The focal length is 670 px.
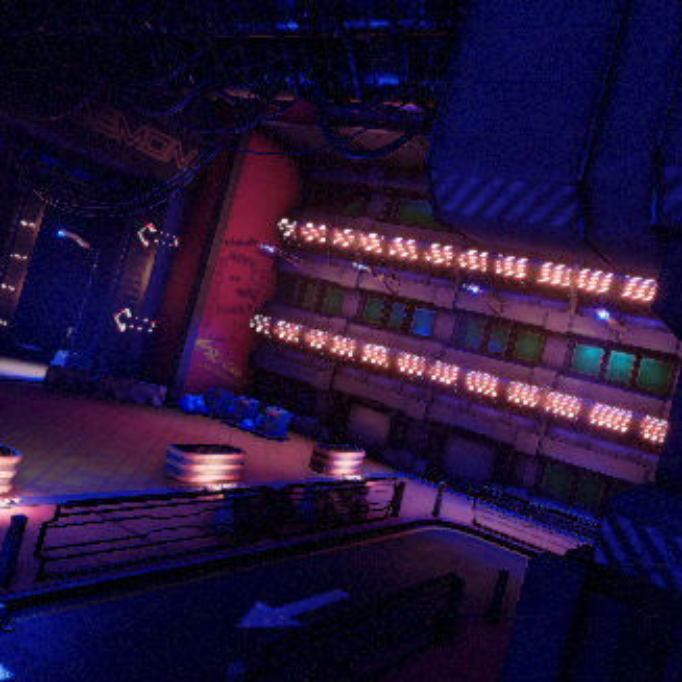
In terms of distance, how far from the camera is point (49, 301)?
3616 cm

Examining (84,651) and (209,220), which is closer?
(84,651)

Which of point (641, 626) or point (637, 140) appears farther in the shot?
point (637, 140)

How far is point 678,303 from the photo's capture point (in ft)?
26.7

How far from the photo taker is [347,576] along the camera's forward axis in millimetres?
14852

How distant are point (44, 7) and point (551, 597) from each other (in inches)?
815

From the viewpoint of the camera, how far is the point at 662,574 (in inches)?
308

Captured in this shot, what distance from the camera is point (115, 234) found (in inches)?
1335

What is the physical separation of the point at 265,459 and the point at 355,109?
13.3 m

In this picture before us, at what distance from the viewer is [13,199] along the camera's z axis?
3942cm

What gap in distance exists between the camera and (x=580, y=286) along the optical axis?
2347cm

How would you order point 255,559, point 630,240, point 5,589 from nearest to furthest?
point 630,240 → point 5,589 → point 255,559

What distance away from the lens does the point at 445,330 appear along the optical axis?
1085 inches

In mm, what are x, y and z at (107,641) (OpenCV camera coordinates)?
(-3214, 4316, 10480)

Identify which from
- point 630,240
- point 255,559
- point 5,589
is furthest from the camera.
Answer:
point 255,559

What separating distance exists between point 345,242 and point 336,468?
429 inches

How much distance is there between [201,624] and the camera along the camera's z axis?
11.5 meters

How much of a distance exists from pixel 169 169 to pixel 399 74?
1709cm

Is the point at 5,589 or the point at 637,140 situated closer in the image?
the point at 637,140

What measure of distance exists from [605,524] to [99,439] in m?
17.2

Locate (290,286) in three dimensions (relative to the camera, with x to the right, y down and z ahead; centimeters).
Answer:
(-211, -264, 3333)

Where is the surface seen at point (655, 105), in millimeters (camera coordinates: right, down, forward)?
(4098, -3073, 8027)

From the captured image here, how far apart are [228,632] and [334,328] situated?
1977 centimetres
